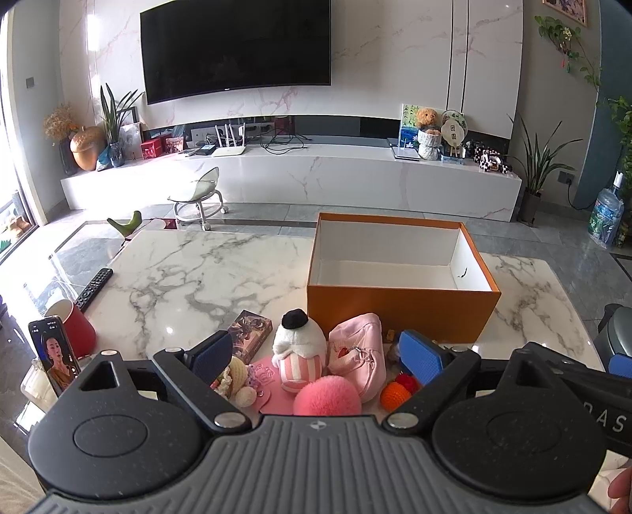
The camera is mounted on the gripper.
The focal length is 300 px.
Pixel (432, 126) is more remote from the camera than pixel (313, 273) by 1.02 meters.
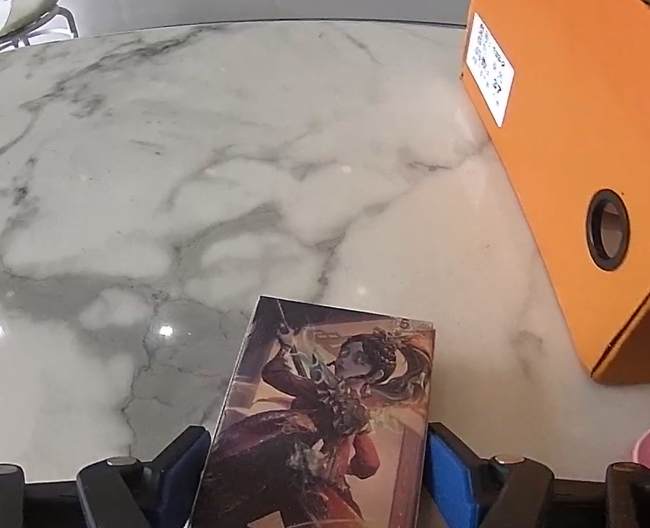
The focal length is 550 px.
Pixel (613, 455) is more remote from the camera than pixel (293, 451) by 0.03 meters.
